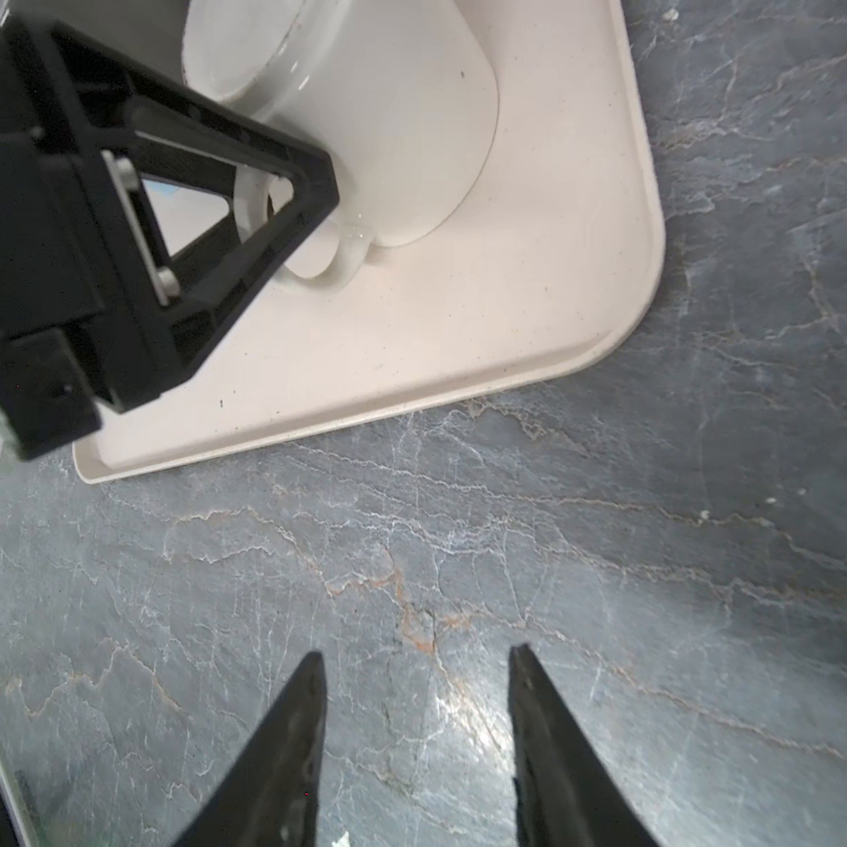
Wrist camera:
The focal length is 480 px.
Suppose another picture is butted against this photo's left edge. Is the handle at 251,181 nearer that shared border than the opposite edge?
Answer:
Yes
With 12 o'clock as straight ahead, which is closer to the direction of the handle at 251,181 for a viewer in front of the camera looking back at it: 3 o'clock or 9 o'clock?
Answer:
3 o'clock
